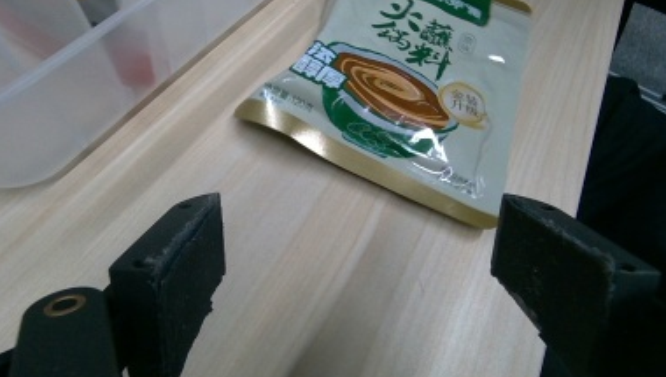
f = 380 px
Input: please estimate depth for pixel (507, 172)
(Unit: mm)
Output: 189 mm
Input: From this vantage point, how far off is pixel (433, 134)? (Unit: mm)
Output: 188 mm
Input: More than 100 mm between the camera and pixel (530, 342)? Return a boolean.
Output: true
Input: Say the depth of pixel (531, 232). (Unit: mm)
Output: 75 mm
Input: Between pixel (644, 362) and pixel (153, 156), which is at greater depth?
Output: pixel (153, 156)
